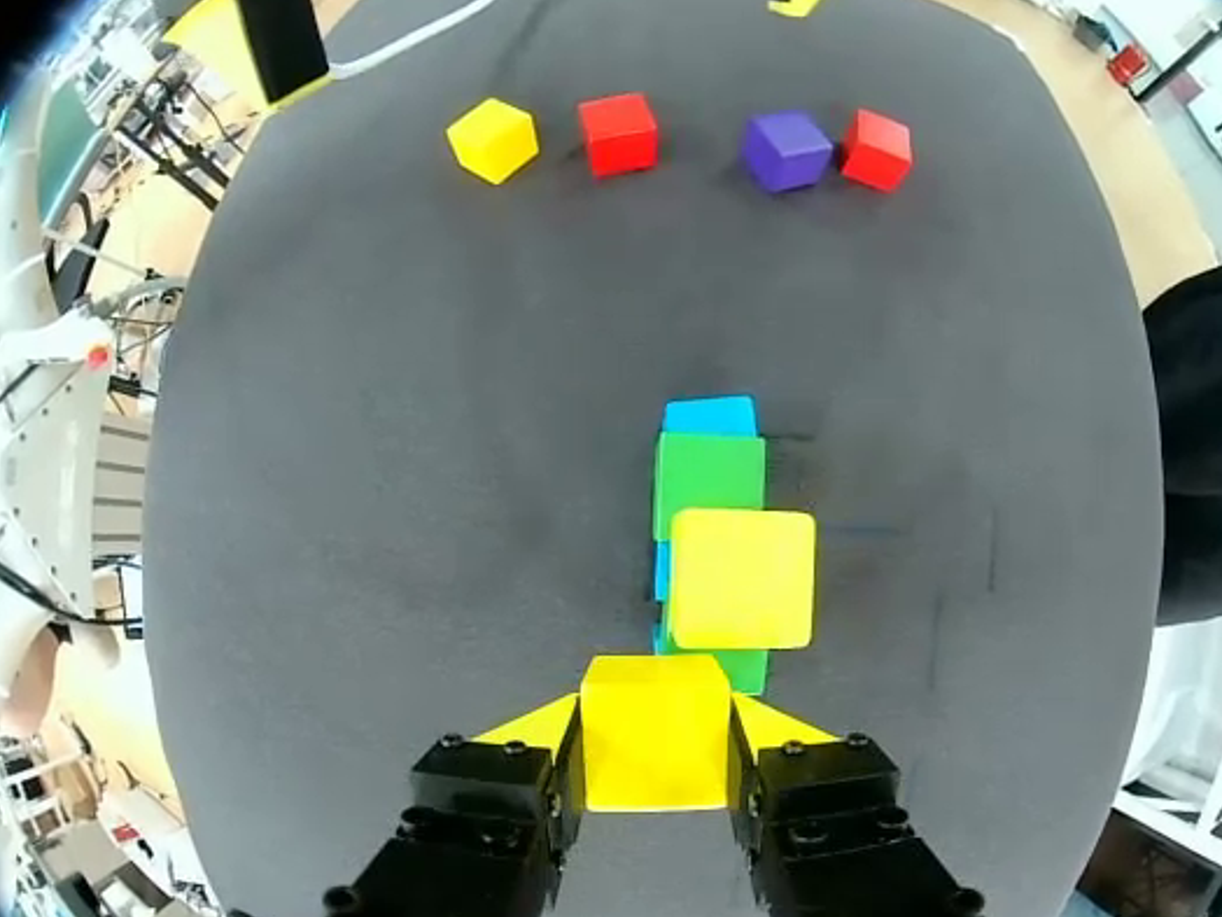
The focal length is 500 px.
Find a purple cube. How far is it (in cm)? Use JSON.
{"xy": [787, 150], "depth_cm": 16.8}
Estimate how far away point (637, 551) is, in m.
0.190
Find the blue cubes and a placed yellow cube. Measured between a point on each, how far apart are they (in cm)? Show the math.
Blue cubes: at (710, 414), depth ≈ 16.2 cm
Placed yellow cube: at (740, 577), depth ≈ 10.4 cm
Difference across the image ≈ 4.8 cm
Depth difference = 16.2 − 10.4 = 5.8 cm
Straight-line distance = √(difference across the image² + depth difference²) = √(4.8² + 5.8²) = 7.5 cm
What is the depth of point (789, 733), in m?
0.080
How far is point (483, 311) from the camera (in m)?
0.190
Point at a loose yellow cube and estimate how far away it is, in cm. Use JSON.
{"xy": [490, 138], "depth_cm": 16.3}
